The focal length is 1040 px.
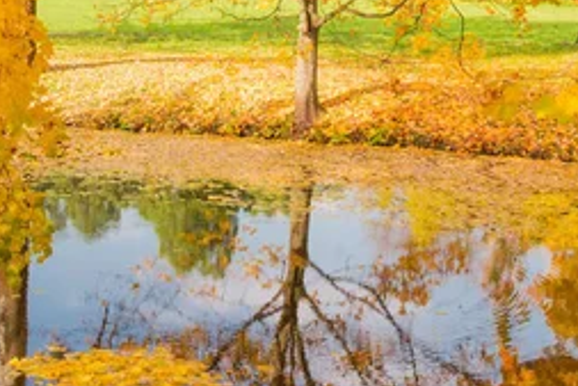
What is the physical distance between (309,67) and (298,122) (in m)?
0.77

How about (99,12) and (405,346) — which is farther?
(99,12)

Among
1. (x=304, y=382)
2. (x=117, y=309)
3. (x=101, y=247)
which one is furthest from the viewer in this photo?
(x=101, y=247)

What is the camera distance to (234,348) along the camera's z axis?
21.1 ft

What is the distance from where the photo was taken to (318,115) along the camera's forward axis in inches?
535

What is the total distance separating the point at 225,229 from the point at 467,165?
3998mm

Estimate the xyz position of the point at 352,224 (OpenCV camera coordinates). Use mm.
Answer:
(564, 279, 9512)

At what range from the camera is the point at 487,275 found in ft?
27.0

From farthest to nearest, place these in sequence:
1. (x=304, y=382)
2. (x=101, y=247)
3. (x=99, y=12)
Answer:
(x=99, y=12)
(x=101, y=247)
(x=304, y=382)

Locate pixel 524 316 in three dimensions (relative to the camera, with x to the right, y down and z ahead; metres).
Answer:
(1.56, 0.81, 7.25)

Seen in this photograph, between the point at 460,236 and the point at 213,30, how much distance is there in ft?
59.1

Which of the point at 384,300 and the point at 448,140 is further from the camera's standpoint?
the point at 448,140

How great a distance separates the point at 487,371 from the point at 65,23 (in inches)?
986

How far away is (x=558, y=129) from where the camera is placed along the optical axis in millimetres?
13297

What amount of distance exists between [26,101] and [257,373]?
2.01 m

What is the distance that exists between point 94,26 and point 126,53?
803 cm

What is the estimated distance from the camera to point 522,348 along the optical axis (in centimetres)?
663

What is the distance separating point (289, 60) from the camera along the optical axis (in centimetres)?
1397

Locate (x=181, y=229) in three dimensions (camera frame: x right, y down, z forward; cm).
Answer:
(-96, 32, 932)

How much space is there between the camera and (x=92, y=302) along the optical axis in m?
7.19

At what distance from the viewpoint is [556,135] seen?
13.1m

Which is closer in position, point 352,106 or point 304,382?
point 304,382

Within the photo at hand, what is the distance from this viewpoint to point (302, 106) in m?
13.4
